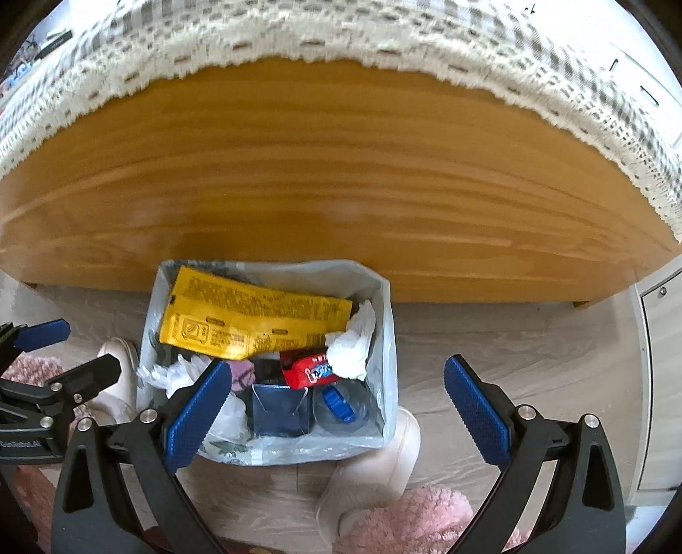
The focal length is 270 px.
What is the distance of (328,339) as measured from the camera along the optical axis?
0.994 feet

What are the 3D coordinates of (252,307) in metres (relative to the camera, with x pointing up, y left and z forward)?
(-0.032, 0.094, 0.271)

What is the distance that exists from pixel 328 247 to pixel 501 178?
0.156 metres

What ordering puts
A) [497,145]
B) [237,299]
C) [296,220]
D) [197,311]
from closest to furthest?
1. [497,145]
2. [296,220]
3. [197,311]
4. [237,299]

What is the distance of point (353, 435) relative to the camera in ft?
0.721

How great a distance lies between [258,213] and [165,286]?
0.517ft

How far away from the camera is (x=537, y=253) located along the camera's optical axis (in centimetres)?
23.4

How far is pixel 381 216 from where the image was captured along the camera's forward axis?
195mm

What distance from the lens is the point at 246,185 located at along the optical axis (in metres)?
0.161

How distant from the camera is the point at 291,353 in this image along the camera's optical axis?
0.978 feet

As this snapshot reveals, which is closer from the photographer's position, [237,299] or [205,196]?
[205,196]

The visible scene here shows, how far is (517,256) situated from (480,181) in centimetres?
14.2

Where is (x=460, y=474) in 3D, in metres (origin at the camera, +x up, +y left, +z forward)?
(-0.350, -0.216, 0.341)

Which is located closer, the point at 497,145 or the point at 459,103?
the point at 459,103

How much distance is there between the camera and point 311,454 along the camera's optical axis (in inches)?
8.09

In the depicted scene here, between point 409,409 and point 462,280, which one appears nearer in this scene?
point 462,280

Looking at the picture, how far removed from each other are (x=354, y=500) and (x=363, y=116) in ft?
1.247

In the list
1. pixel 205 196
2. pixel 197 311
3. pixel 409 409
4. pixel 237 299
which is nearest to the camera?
pixel 205 196

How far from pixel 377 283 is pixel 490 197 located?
0.136m

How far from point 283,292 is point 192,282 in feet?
0.364

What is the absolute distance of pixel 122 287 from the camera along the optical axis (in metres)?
0.346

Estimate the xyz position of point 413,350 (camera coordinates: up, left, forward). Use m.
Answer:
(-0.127, -0.126, 0.434)

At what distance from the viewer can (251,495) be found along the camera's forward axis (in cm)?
30.9
